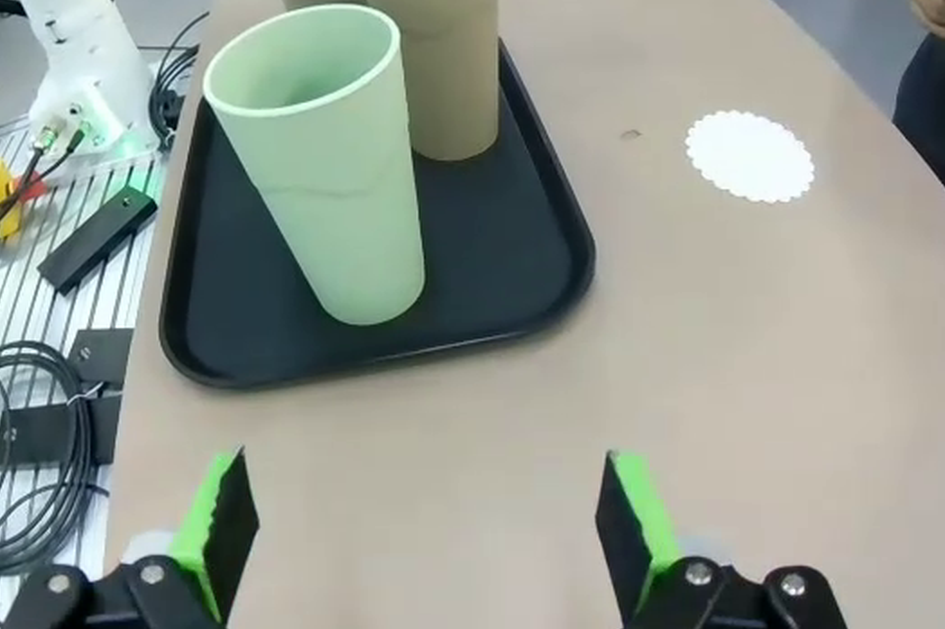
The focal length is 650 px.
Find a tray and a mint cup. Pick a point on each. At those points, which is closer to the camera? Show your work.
Tray: at (507, 242), depth ~ 38.9 cm
Mint cup: at (327, 132), depth ~ 25.0 cm
Depths: 25.0 < 38.9
Closer to the camera: mint cup
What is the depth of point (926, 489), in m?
0.243
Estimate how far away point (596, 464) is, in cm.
29.7
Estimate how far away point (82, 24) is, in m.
0.680
